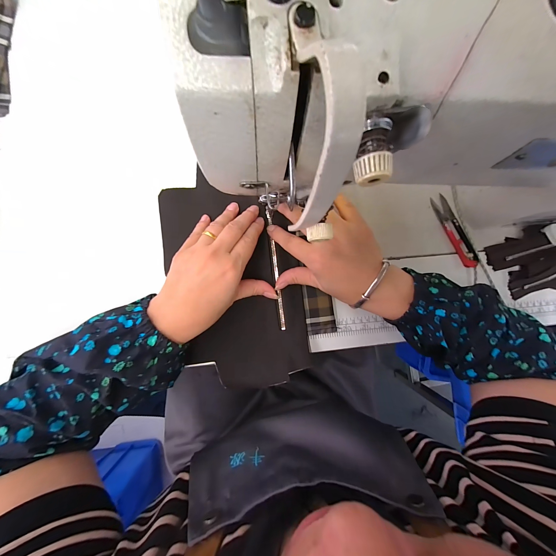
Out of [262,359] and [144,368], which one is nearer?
[144,368]

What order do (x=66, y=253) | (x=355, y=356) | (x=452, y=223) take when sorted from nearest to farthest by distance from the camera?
(x=452, y=223)
(x=66, y=253)
(x=355, y=356)

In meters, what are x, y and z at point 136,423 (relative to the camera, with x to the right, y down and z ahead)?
(-0.389, 0.400, 0.649)

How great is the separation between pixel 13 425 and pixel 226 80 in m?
0.315

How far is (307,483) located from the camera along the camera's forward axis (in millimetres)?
200

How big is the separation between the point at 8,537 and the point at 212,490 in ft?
0.481

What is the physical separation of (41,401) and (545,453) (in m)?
0.447

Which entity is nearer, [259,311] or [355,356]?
[259,311]

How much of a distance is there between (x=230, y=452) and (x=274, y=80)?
339mm

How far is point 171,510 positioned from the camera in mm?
214

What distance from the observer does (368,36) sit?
8.4 cm

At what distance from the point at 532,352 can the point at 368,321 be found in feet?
0.517

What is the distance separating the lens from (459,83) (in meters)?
0.091

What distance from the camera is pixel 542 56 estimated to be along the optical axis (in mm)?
91

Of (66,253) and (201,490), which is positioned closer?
(201,490)

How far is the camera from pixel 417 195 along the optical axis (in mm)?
316

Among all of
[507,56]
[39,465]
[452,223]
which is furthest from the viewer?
[452,223]

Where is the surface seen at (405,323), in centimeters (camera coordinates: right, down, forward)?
(13.5, 4.8, 25.0)

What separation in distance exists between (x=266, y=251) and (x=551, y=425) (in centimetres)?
32.4

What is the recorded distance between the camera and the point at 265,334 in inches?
12.05

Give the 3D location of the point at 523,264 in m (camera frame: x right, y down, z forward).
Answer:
(0.332, -0.018, 0.320)

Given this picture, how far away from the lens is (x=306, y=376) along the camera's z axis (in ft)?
1.499

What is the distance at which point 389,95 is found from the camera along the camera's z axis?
0.281 ft
